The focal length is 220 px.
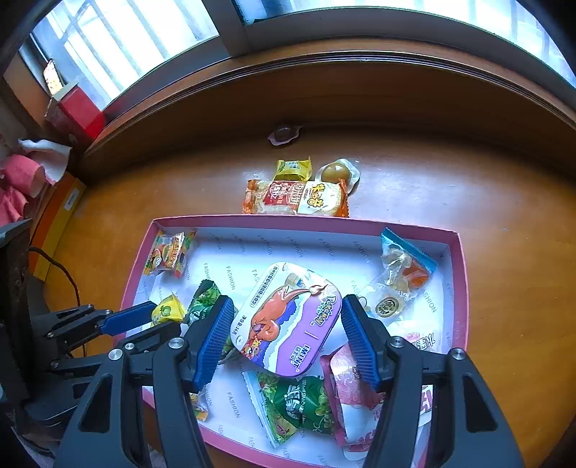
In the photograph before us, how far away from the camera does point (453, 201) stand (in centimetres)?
16.4

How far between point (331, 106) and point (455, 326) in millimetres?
259

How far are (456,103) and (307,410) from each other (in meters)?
0.323

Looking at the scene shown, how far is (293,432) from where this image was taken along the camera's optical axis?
0.106m

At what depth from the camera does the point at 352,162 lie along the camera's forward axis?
0.215 metres

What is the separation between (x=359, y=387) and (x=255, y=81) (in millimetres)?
304

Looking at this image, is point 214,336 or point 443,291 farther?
point 443,291

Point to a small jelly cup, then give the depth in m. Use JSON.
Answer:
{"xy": [284, 133], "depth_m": 0.256}

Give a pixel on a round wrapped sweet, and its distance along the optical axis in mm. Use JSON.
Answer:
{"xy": [337, 173], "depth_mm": 195}

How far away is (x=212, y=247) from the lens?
201 millimetres

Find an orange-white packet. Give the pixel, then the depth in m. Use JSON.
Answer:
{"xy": [297, 198], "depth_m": 0.184}

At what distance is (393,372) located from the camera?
0.063 m

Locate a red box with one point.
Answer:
[77,112]

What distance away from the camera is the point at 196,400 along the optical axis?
128mm

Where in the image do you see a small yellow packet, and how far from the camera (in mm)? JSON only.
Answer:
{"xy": [293, 169], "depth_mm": 205}

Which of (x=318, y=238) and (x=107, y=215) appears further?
(x=107, y=215)

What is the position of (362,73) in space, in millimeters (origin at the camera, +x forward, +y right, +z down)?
(182, 79, -183)

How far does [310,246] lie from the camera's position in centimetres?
18.2

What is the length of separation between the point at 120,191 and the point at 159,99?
195 mm

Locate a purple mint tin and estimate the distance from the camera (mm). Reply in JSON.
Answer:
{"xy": [288, 319], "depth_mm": 111}

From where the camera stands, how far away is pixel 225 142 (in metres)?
0.296

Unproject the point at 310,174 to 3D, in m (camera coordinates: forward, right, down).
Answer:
(0.205, 0.020, -0.064)

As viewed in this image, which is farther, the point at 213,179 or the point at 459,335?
the point at 213,179
